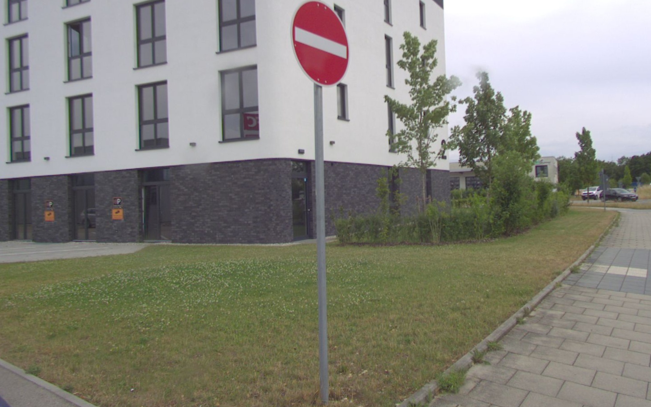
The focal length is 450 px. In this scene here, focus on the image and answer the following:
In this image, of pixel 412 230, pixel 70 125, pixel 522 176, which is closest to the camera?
pixel 412 230

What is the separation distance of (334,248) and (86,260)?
23.7 feet

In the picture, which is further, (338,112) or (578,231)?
(338,112)

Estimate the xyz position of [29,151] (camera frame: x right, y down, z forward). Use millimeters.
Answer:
(-13412, -2300, 21031)

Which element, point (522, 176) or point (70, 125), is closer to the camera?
point (522, 176)

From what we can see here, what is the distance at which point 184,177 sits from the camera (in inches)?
673

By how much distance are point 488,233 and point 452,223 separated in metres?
2.02

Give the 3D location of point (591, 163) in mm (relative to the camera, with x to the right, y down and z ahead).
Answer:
(26242, -3859, 42700)

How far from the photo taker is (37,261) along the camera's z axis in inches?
568

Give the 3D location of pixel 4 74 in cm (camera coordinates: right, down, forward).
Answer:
(-1506, -594, 2167)

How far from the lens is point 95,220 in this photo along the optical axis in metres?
19.2

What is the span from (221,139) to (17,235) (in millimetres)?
12794

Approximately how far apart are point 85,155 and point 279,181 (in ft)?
31.6

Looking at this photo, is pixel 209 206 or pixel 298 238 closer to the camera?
pixel 209 206

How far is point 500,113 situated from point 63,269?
54.9 ft

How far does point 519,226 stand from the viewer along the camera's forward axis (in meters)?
14.1

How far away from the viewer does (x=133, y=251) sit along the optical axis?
15869mm

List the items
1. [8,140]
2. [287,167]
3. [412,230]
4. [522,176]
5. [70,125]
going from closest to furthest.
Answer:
1. [412,230]
2. [522,176]
3. [287,167]
4. [70,125]
5. [8,140]

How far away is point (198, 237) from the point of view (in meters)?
16.9

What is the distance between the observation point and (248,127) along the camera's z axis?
16.2m

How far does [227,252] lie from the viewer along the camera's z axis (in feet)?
45.7

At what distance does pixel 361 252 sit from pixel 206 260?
4001 mm

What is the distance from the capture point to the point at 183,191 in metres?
17.1
